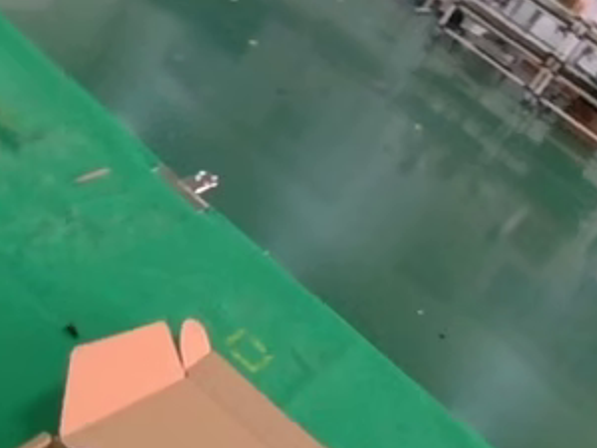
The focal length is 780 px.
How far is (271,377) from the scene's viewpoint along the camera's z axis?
67.8 centimetres

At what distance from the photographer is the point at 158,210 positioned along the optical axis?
0.789 m

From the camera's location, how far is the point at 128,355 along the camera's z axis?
1.769ft

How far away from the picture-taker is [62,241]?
0.672 metres

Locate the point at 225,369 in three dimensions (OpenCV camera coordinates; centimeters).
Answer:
(-5.8, 11.6, 65.2)

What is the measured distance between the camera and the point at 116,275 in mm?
675

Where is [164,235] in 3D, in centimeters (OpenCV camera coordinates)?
(-12.8, 1.0, 76.0)

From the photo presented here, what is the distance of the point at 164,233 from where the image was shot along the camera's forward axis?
76.3cm

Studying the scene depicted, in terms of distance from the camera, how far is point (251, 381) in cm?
66.0

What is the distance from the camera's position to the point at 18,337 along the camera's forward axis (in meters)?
0.564

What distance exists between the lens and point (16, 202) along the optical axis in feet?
2.230
